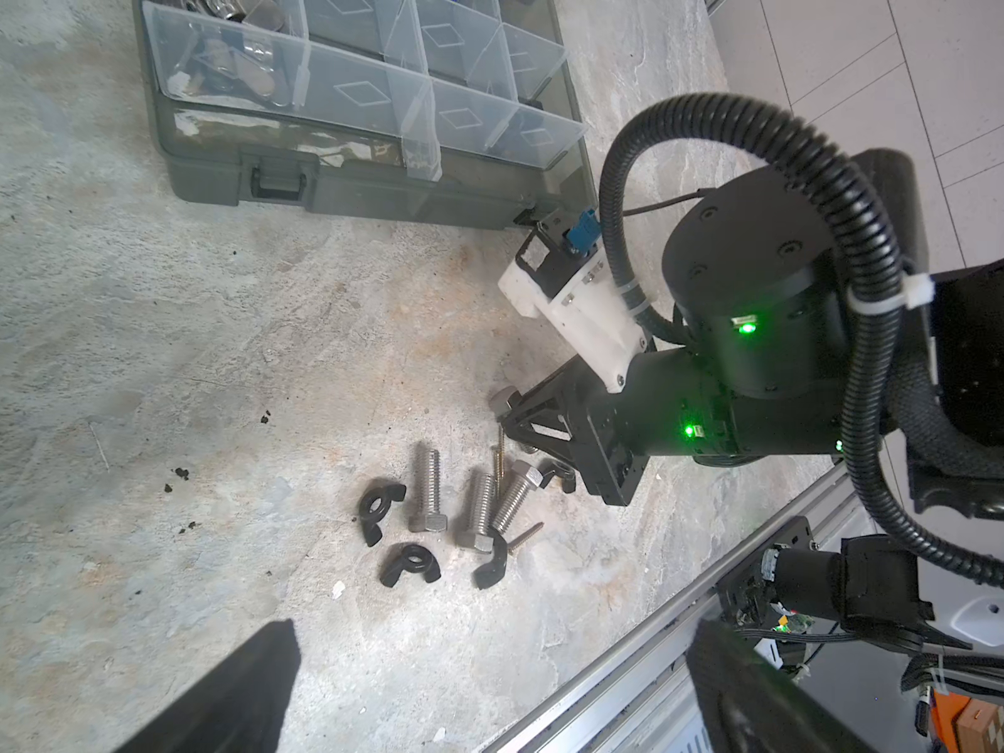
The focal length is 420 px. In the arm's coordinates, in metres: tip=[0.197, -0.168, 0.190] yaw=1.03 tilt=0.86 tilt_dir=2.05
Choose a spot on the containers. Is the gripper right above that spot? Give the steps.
Containers: at (361, 91)
Spot straight below the gripper: (322, 564)
Offset right in the picture ≈ -0.008 m, ignoring height (the point only appears right of the landing spot because of the viewpoint)
Offset up in the picture ≈ 0.276 m
Picture right, in the arm's axes = (cos(yaw), sin(yaw)) = (cos(1.03), sin(1.03)) = (0.515, 0.857)
Picture up, in the arm's axes = (-sin(yaw), cos(yaw)) = (-0.857, 0.515)
Move = offset right × picture right + offset up × picture up = -0.008 × (0.515, 0.857) + 0.276 × (-0.857, 0.515) = (-0.241, 0.135) m
Goal = tip + move = (0.197, -0.168) + (-0.241, 0.135) = (-0.044, -0.033) m
Length of the move = √((-0.241)² + 0.135²) = 0.276 m
Lined up (within 0.02 m)? 0.276 ≥ 0.02, so no
